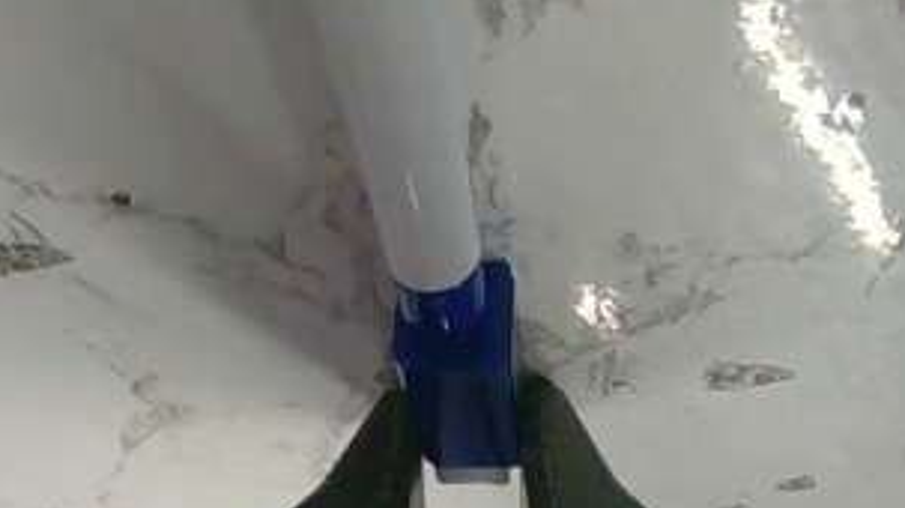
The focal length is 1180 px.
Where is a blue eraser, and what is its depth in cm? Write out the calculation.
Position in the image: (452, 345)
Opposite edges: (402, 374), (515, 371)
Apparent size = sqrt((515 - 402)^2 + (374 - 371)^2) = 113 px
Physical size: about 1.2 cm
Distance = focal length * physical size / apparent size = 1180 * 1.2 / 113 = 12.5 cm
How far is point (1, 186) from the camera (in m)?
0.11
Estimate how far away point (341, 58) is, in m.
0.10
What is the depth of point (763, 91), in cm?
10.4
